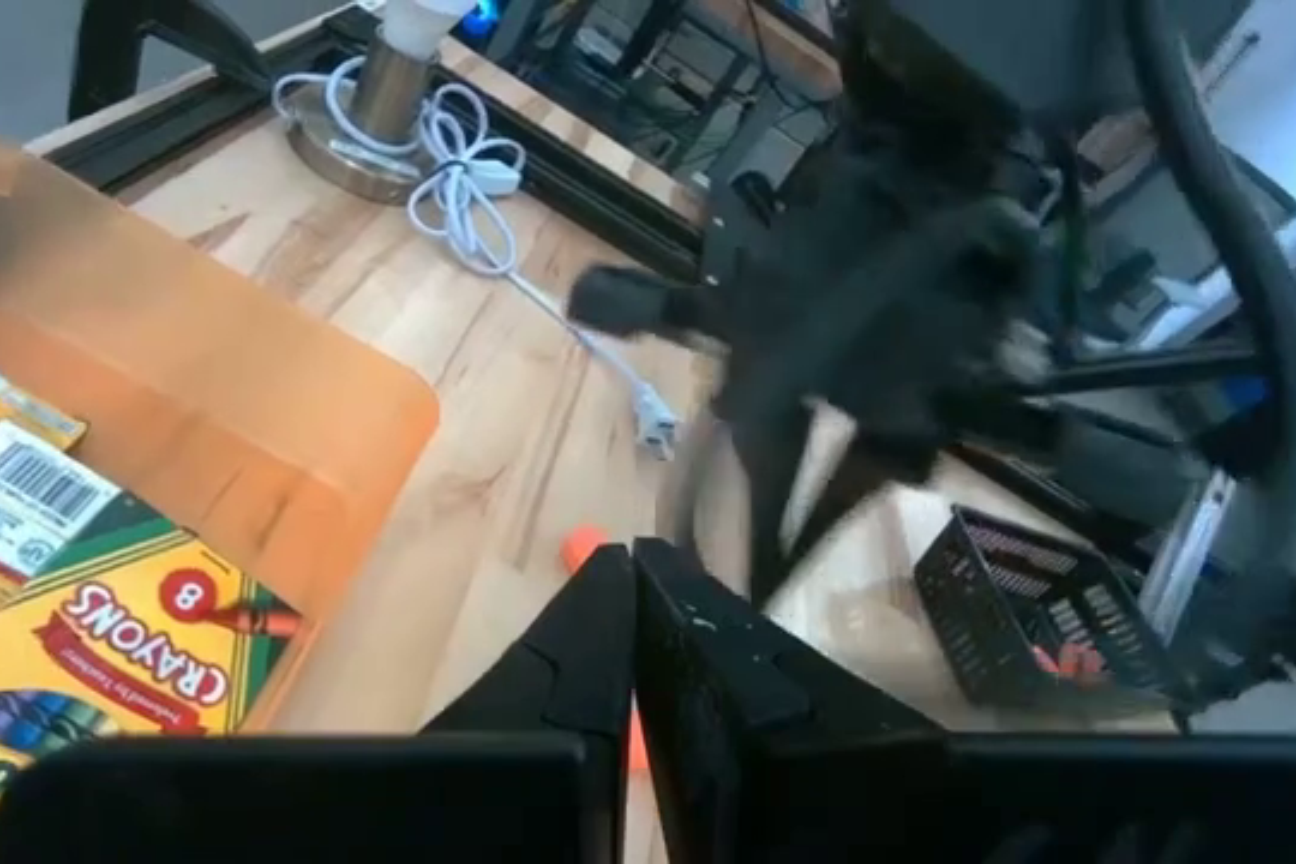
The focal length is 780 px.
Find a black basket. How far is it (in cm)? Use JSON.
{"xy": [978, 584], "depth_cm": 44.4}
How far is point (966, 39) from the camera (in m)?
0.15
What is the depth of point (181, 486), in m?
0.29
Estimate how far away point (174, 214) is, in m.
0.38
